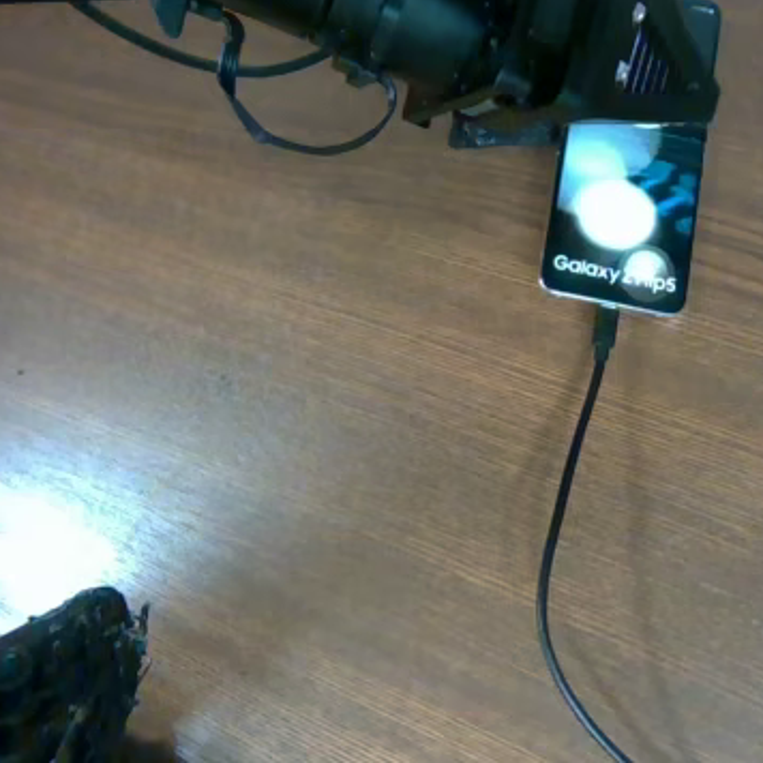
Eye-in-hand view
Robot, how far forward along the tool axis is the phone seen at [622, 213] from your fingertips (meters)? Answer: 0.275 meters
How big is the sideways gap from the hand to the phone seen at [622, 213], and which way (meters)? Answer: 0.073 meters to the right
